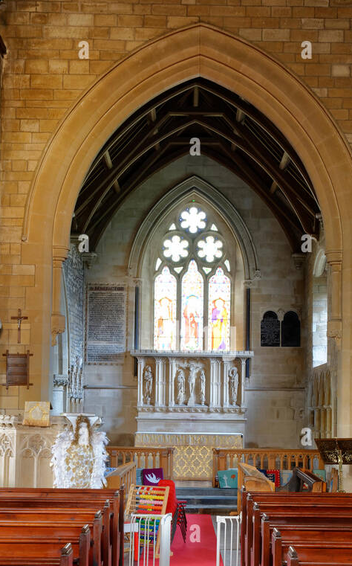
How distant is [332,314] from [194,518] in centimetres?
330

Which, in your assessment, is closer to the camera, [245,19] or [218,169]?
[245,19]

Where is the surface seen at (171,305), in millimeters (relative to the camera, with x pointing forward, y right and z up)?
(16262, -104, -501)

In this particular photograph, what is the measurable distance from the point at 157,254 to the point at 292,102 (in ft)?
22.9

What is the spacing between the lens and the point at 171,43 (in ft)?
33.0

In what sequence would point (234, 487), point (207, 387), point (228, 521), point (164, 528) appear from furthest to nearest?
point (207, 387) > point (234, 487) > point (228, 521) > point (164, 528)

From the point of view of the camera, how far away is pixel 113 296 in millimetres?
15856

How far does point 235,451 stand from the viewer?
11317mm

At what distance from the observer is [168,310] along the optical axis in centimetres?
1625

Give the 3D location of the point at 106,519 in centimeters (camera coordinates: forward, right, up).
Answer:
(492, -48, -162)

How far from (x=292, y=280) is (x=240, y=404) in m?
3.17

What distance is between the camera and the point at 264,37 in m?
10.1

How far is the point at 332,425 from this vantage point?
10670 mm

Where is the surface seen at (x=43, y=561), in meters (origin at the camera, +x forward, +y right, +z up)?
(3.30, -0.62, -1.28)

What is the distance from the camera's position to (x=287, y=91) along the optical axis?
9929 mm

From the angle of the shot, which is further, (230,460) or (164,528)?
(230,460)

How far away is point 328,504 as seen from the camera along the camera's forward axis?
5.33 meters

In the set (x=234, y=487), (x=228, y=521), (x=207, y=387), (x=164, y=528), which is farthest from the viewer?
(x=207, y=387)

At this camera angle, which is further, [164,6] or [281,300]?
[281,300]

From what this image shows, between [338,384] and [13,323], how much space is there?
4275 millimetres

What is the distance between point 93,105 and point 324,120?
3023mm

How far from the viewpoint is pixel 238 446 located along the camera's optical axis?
1265 cm

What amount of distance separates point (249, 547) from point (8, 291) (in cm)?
535
